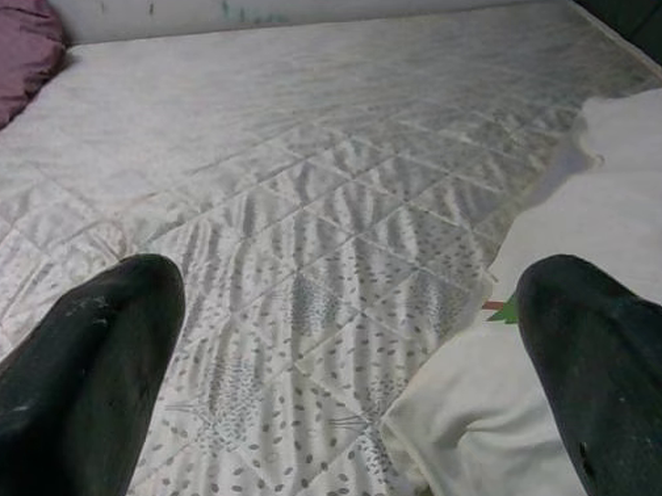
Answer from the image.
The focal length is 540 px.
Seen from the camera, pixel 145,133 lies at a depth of 35.5 in.
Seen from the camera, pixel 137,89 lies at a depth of 41.4 in.
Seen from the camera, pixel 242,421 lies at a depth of 18.1 in.
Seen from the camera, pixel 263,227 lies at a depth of 26.5 in.
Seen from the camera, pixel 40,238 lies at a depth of 27.3 in.
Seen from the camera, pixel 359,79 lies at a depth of 39.7 in.
